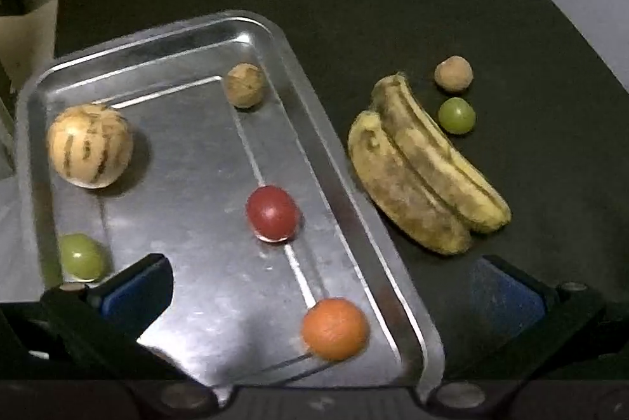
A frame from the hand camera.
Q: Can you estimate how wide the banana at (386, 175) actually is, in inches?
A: About 1.1 in.
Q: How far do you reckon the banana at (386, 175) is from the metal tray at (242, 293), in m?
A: That's roughly 0.106 m.
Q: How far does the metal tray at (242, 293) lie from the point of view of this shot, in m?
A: About 0.251 m from the camera.
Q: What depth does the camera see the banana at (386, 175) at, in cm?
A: 26.6 cm, roughly.
